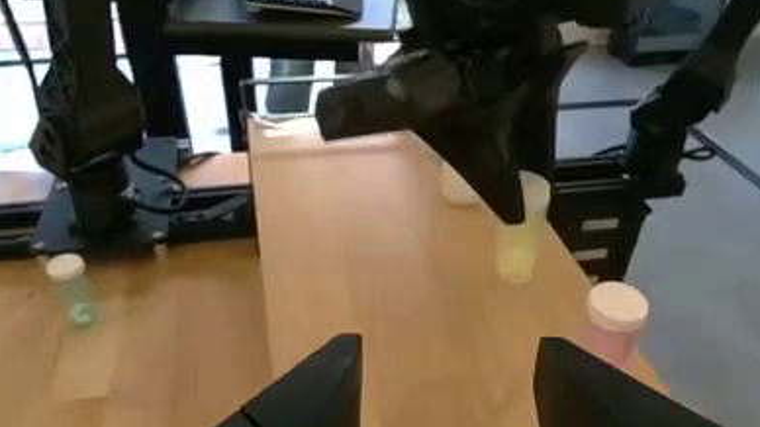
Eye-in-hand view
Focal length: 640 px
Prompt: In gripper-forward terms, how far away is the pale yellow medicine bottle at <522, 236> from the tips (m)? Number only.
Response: 0.242

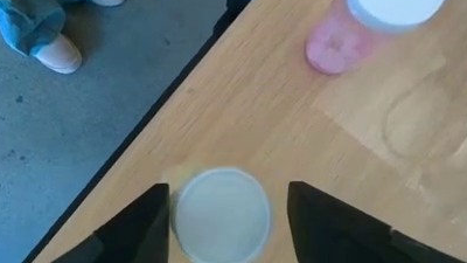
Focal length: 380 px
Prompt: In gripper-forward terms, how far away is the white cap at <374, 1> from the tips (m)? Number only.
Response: 0.009

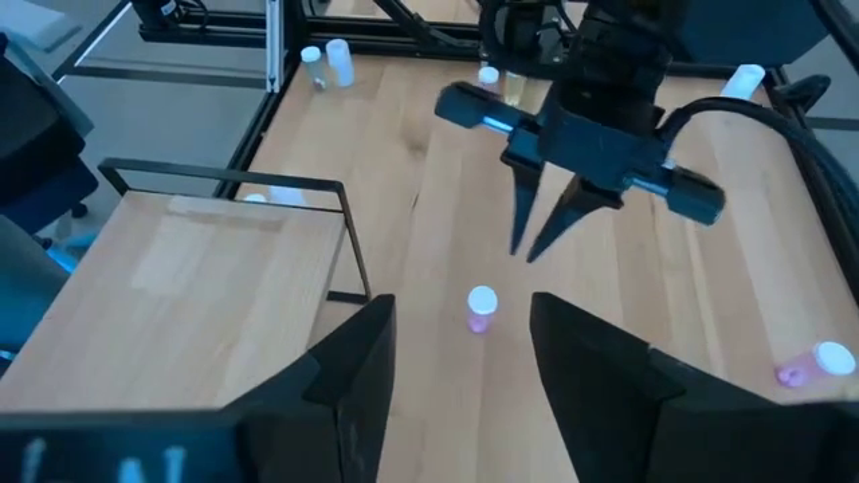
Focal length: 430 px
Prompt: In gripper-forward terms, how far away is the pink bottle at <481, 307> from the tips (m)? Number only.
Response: 0.254

